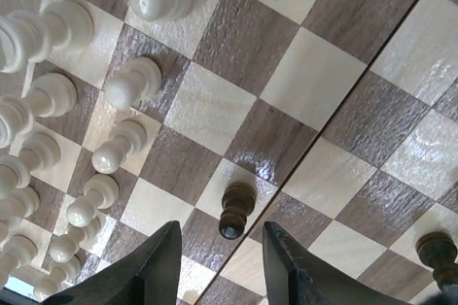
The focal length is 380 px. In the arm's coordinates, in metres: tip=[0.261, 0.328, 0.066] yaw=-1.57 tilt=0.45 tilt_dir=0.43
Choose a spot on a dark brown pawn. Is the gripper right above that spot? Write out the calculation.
Dark brown pawn: pixel (240, 197)
Spot straight below the gripper: (220, 227)
Error right in the picture: about 0.005 m
Error up in the picture: about 0.005 m
Picture right, in the arm's axes = (cos(yaw), sin(yaw)) = (cos(-1.57), sin(-1.57)) = (0.001, -1.000)
Picture up, in the arm's axes = (-sin(yaw), cos(yaw)) = (1.000, 0.001)
Move = error right * picture right + error up * picture up = 0.005 * (0.001, -1.000) + 0.005 * (1.000, 0.001) = (0.005, -0.005) m
New position = tip + move = (0.261, 0.328) + (0.005, -0.005) = (0.266, 0.323) m
Distance to move = sqrt(0.005^2 + (-0.005)^2) = 0.007 m
Lined up (within 0.02 m)? 0.007 < 0.02, so yes
